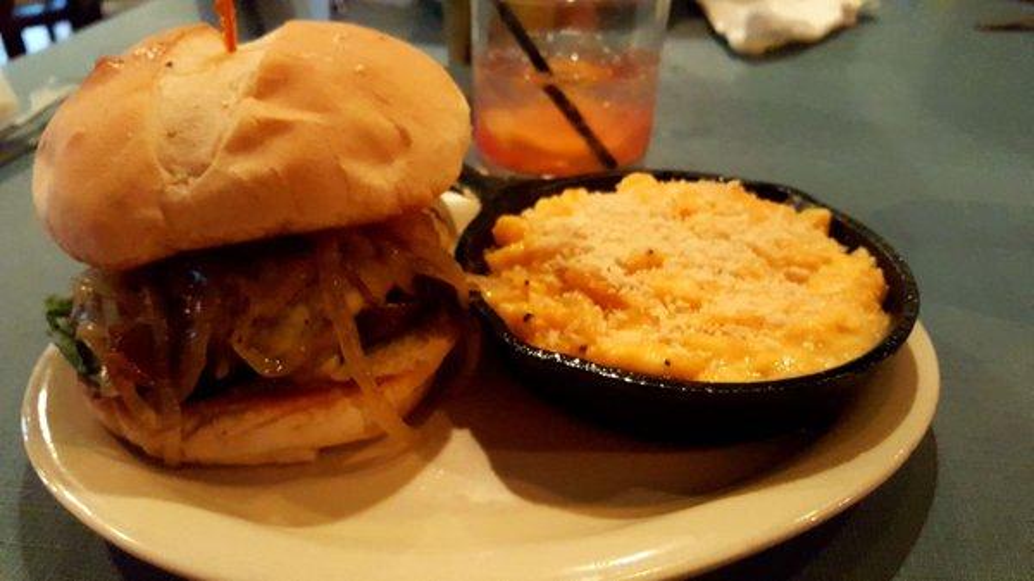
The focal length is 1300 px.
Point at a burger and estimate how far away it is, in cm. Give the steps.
Location: (254, 238)
Opposite edges: (192, 462), (316, 24)
Span in the image = √((316 - 192)² + (462 - 24)²) = 455 px
Real span ≈ 12.5 cm
Depth = focal length × real span / span in the image = 1300 × 12.5 / 455 = 35.7 cm
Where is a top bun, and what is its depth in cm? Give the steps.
Location: (247, 142)
Opposite edges: (33, 176), (464, 104)
Span in the image = √((464 - 33)² + (176 - 104)²) = 437 px
Real span ≈ 11.8 cm
Depth = focal length × real span / span in the image = 1300 × 11.8 / 437 = 35.1 cm
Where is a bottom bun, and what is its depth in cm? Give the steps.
Location: (292, 409)
Opposite edges: (109, 430), (454, 343)
Span in the image = √((454 - 109)² + (430 - 343)²) = 356 px
Real span ≈ 9.7 cm
Depth = focal length × real span / span in the image = 1300 × 9.7 / 356 = 35.4 cm
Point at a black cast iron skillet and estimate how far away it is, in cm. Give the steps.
Location: (681, 395)
Opposite edges: (474, 299), (871, 371)
Span in the image = √((871 - 474)² + (371 - 299)²) = 403 px
Real span ≈ 11.0 cm
Depth = focal length × real span / span in the image = 1300 × 11.0 / 403 = 35.5 cm
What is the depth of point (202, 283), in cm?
36.0
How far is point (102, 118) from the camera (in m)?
0.35
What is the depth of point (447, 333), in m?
0.38
